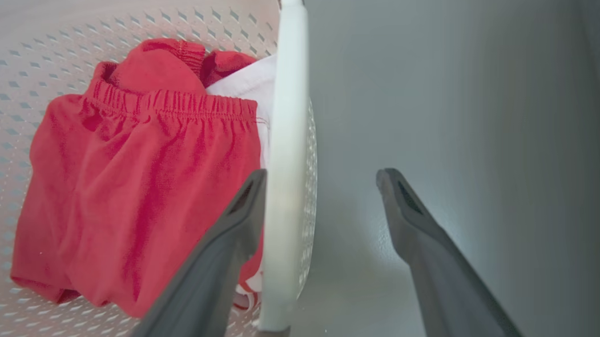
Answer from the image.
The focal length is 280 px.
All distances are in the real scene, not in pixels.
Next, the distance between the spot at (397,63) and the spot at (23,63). 12.3 in
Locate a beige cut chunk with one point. I can't find the beige cut chunk in this picture.
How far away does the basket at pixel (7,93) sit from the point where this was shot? 9.0 in
